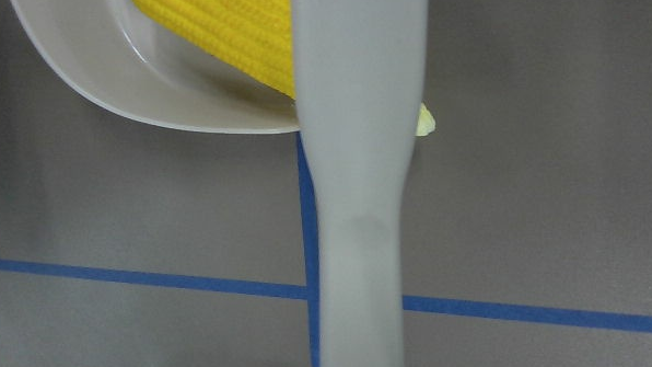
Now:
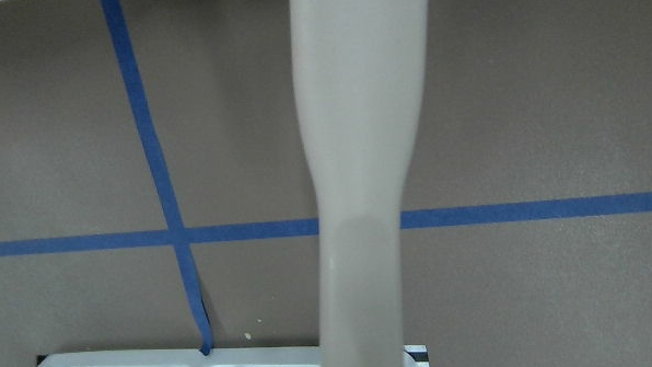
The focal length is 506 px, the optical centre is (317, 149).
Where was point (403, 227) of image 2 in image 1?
[519, 319]
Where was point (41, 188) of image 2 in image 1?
[204, 235]
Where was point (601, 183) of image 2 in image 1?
out of view
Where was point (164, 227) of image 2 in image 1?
[303, 283]
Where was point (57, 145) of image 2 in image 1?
[227, 201]
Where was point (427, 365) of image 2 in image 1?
out of view
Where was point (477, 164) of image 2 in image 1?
[596, 275]
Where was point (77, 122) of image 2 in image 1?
[249, 185]
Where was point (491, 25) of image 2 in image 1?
[625, 161]
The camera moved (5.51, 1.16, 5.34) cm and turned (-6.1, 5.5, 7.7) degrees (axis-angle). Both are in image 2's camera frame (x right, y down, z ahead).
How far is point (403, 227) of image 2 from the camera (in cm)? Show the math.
In image 1: (519, 319)
Lens distortion: small
With the camera's turn undone = (519, 319) rotated by (6.1, -5.5, -7.7) degrees = (476, 233)
Shift in x = 476 - 403 = 73 px
Pixels from centre = 476 - 317 = 159 px
Depth = (focal length · move right - pixels from centre · move ahead) / shift = (506 · 5.51 - 159 · 5.34) / 73 = (2788.06 - 849.06) / 73 = 1939 / 73 = 26.6 cm
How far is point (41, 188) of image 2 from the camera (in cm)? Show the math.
In image 1: (204, 235)
Lens distortion: small
With the camera's turn undone = (204, 235) rotated by (6.1, -5.5, -7.7) degrees = (163, 200)
Shift in x = 163 - 41 = 122 px
Pixels from centre = 163 - 317 = -154 px
Depth = (focal length · move right - pixels from centre · move ahead) / shift = (506 · 5.51 - (-154) · 5.34) / 122 = (2788.06 - (-822.36)) / 122 = 3610.42 / 122 = 29.6 cm
